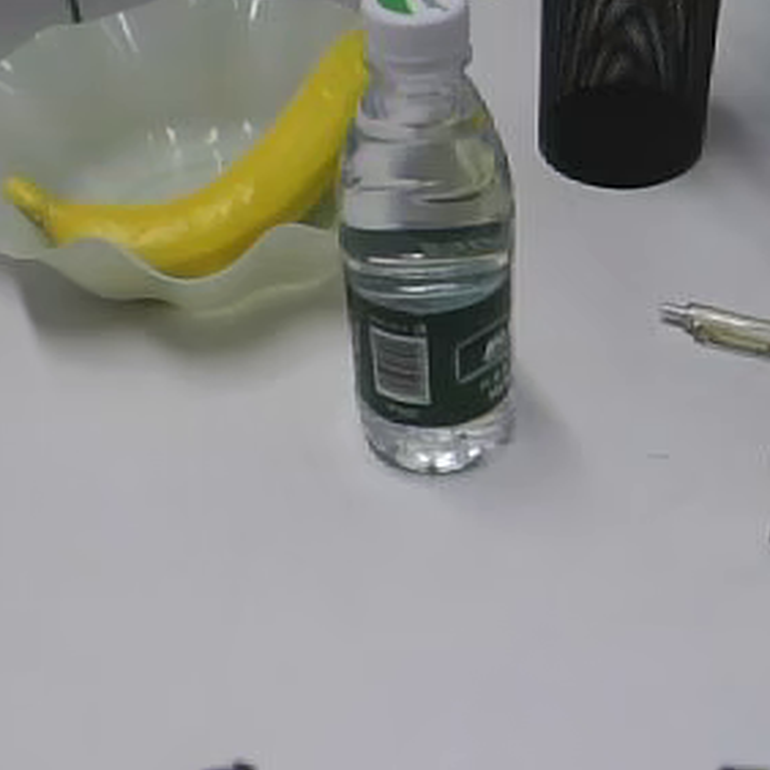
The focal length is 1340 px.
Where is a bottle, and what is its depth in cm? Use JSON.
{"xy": [424, 165], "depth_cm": 40.7}
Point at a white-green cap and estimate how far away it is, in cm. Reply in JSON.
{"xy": [416, 9], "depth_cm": 38.3}
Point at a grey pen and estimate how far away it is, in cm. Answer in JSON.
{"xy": [768, 337], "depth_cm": 53.3}
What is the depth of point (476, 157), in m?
0.412
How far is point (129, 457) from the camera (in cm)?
50.4
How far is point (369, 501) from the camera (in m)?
0.485
